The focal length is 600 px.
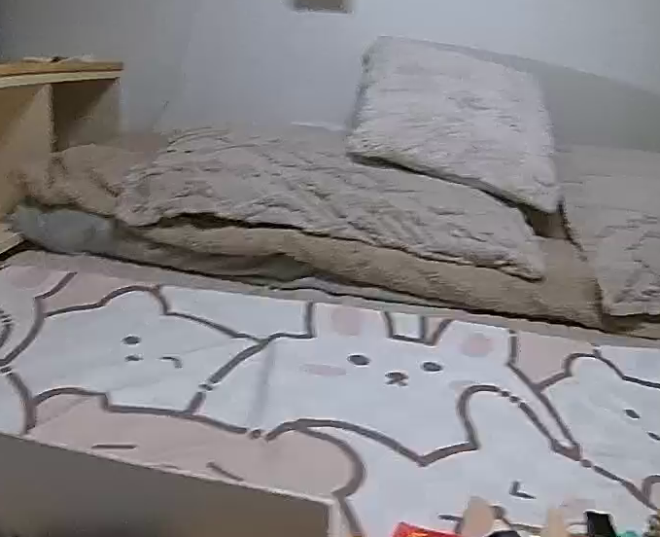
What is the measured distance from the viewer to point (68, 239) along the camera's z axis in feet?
2.847

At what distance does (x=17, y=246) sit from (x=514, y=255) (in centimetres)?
79.8

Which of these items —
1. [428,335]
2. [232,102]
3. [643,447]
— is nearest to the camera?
[643,447]

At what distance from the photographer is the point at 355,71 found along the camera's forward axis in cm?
123.5

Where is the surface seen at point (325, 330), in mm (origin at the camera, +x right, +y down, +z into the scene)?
(-6, 77, 743)

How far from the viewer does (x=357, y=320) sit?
0.777 metres

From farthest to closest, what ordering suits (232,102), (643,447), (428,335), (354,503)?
(232,102) > (428,335) > (643,447) > (354,503)

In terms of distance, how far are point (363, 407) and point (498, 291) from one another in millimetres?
377

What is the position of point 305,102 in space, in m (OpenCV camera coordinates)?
(-0.042, -0.359, 1.259)

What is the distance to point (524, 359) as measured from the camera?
0.717 meters

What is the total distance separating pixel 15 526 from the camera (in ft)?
0.952

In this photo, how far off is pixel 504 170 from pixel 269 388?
2.046 ft

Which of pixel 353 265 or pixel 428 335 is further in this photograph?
pixel 353 265

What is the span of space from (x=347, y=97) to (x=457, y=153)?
13.66 inches

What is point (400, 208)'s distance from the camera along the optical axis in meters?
0.922

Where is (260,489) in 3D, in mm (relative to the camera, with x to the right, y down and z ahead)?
(-33, 109, 281)

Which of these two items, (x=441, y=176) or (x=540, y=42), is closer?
(x=441, y=176)

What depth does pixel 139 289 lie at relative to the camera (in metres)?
0.773

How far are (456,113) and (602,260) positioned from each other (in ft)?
1.145

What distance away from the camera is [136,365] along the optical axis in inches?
23.78

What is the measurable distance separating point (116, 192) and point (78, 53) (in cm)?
56.5

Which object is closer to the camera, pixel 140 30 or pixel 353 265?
pixel 353 265

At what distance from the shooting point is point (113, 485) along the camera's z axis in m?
0.282
